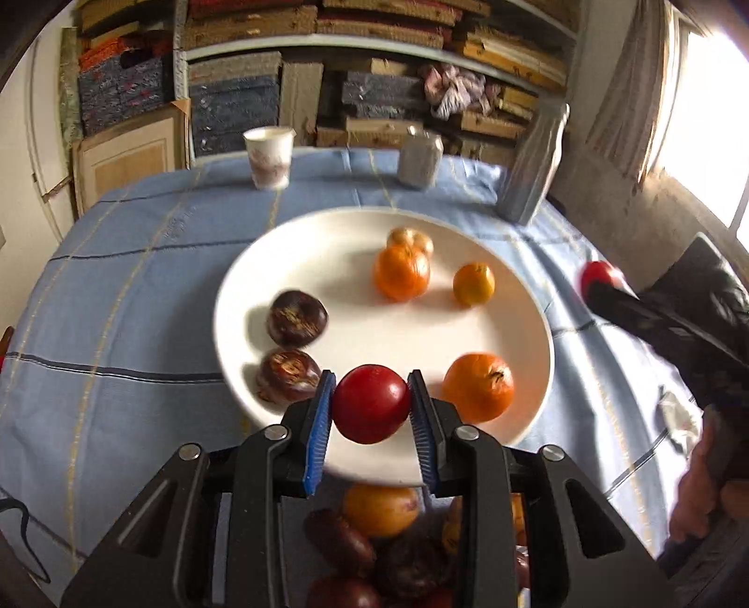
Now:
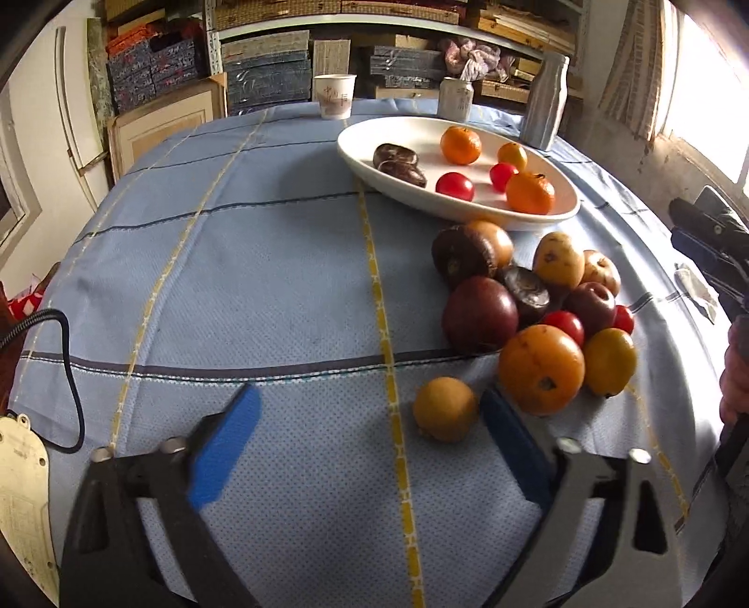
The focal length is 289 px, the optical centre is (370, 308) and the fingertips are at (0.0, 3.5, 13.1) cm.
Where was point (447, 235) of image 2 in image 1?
[317, 523]
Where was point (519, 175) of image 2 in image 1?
[466, 371]
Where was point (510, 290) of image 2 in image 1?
[383, 581]
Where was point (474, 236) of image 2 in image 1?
[344, 535]
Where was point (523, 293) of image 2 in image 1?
[406, 577]
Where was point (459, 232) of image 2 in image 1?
[329, 525]
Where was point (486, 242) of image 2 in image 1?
[357, 543]
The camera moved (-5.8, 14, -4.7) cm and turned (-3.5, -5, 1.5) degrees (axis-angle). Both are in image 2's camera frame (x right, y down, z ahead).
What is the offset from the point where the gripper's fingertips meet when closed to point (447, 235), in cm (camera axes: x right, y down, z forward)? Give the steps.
In image 1: (317, 523)
Lens distortion: too large to triangulate
Depth by eye ≈ 15.8 cm
Right of the camera ≈ 4.4 cm
Down from the camera ≈ -4.2 cm
Offset = (right, down, depth) - fingertips = (4.4, -4.2, 15.8) - (0.0, 3.5, 13.1) = (4.4, -7.7, 2.7) cm
Between the fingers? no
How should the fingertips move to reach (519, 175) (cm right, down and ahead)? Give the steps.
In image 1: (466, 371)
Lens distortion: too large to triangulate
Depth by eye ≈ 20.6 cm
Right of the camera ≈ 12.9 cm
Down from the camera ≈ -11.5 cm
Offset = (right, down, depth) - fingertips = (12.9, -11.5, 20.6) - (0.0, 3.5, 13.1) = (12.9, -15.0, 7.5) cm
Between the fingers? no
